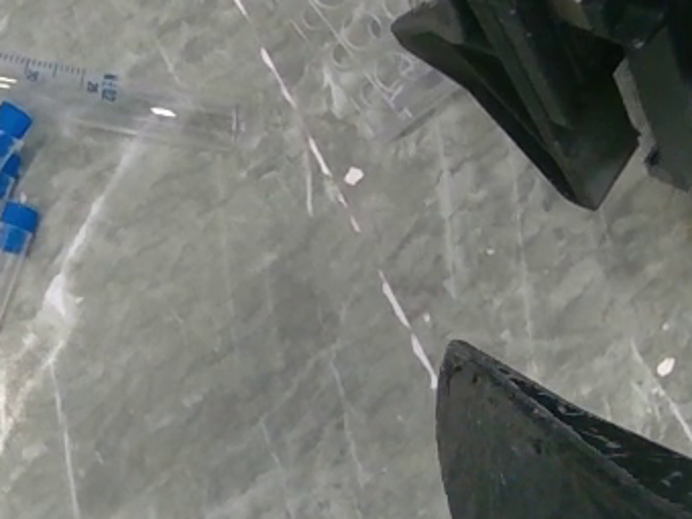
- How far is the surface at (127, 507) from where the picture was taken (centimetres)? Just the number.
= 31
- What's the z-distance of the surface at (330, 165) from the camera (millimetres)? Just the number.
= 343
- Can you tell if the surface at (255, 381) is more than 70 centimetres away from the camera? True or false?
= false
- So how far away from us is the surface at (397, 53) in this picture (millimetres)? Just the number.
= 354
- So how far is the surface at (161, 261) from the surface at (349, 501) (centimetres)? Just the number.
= 11
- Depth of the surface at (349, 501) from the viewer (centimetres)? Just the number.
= 33
